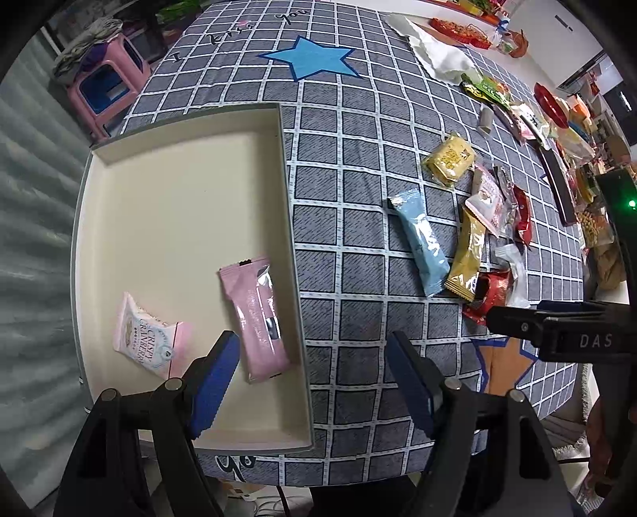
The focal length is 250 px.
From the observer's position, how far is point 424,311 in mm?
207

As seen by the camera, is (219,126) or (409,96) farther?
(409,96)

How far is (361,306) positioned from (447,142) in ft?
0.701

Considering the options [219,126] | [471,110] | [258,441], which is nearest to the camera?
[258,441]

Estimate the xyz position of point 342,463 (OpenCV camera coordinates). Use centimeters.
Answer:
(2.7, 18.3, 18.0)

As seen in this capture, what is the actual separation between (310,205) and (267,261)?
61 mm

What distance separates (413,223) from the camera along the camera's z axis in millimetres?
203

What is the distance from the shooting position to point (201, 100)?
0.679 ft

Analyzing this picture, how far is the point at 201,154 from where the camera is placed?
198 mm

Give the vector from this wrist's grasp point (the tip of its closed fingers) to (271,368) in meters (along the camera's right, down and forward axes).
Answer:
(-0.032, 0.040, 0.044)

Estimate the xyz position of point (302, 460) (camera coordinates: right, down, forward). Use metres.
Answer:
(-0.010, 0.176, 0.177)

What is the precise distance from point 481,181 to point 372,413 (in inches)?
10.53

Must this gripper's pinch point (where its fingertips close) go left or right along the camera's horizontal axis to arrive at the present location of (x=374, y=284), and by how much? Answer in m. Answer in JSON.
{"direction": "right", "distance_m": 0.051}

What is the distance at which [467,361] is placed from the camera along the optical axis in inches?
8.12

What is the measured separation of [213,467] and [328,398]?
13.9 centimetres

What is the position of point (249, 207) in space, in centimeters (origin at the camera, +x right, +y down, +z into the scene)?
(-5.5, -5.3, 19.8)

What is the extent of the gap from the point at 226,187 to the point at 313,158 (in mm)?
84

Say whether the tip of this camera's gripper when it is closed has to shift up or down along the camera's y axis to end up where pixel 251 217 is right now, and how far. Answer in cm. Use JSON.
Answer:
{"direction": "up", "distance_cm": 8.0}

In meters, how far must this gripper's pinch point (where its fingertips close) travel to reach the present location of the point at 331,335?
0.069

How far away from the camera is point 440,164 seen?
0.214 m

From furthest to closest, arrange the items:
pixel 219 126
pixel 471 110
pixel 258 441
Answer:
pixel 471 110
pixel 219 126
pixel 258 441

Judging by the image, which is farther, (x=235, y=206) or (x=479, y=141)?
(x=479, y=141)

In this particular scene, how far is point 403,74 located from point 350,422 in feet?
1.392

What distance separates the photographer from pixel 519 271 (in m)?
0.216

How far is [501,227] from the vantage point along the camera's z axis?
0.217m

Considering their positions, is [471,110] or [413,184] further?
[471,110]

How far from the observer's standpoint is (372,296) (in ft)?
0.659
